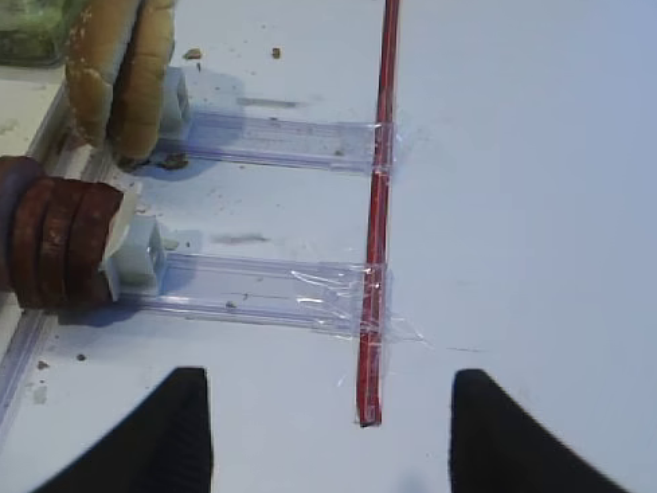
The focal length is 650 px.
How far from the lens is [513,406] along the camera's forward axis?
0.332 ft

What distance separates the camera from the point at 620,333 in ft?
1.083

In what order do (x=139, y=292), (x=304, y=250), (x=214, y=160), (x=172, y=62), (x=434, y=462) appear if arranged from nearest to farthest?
(x=434, y=462) < (x=139, y=292) < (x=304, y=250) < (x=214, y=160) < (x=172, y=62)

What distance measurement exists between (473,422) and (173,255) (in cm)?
27.2

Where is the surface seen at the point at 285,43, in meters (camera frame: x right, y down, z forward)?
(-0.030, -0.143, 0.461)

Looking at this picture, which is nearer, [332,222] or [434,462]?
[434,462]

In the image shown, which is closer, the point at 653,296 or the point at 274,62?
the point at 653,296

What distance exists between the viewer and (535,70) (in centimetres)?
45.0

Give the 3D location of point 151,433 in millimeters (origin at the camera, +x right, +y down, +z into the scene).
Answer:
(-25, 26, 92)

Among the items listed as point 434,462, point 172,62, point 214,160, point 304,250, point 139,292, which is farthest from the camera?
point 172,62

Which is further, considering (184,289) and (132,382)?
(184,289)

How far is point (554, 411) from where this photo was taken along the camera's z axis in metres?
0.305

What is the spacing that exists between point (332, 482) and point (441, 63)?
0.964ft

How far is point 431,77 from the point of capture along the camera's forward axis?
0.444m

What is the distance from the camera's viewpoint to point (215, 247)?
0.355 m

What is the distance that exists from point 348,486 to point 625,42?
37.4 centimetres

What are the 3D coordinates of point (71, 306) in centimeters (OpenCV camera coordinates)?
(-11.9, 2.8, 30.6)

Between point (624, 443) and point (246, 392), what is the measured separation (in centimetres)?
17.2

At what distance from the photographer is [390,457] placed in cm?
29.1

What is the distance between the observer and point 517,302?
13.36 inches

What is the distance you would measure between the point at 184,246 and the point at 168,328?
0.165ft

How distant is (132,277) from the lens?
31.4cm

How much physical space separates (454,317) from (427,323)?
1.4cm
